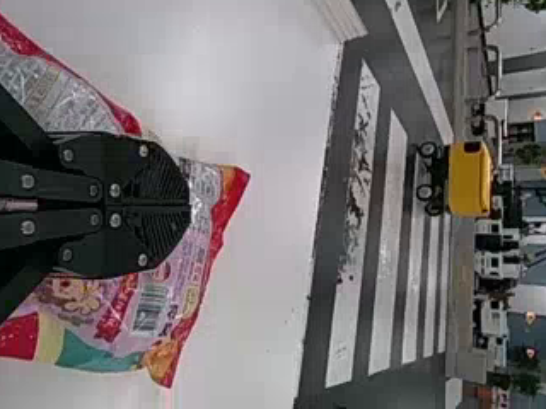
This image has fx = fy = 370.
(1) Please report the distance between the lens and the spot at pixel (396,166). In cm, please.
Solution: Maybe 333.6 cm.
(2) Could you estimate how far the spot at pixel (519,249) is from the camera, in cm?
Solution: Maybe 800.7 cm.
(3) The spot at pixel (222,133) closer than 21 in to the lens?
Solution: Yes.
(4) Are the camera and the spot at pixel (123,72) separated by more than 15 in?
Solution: No.
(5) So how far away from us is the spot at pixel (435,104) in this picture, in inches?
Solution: 193.9 in.
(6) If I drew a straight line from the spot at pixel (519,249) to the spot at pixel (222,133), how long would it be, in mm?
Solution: It comes to 9599 mm.
